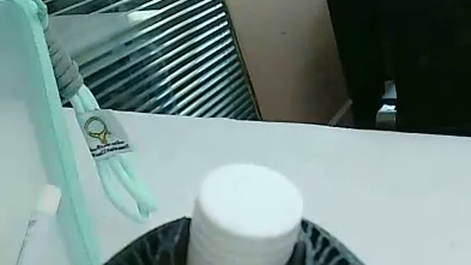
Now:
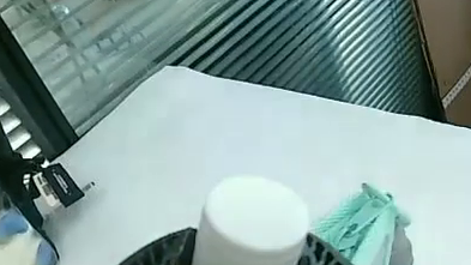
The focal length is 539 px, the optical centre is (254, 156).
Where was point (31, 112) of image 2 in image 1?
out of view
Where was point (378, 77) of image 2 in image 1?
hidden
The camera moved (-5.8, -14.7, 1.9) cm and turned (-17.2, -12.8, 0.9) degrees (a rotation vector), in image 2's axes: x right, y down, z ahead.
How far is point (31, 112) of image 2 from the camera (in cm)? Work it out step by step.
Same point in image 1: out of view, so can't triangulate
Depth by eye ~ 64.7 cm
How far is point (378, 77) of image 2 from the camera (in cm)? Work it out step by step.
Same point in image 1: hidden, so can't triangulate
Depth by eye ~ 116.9 cm
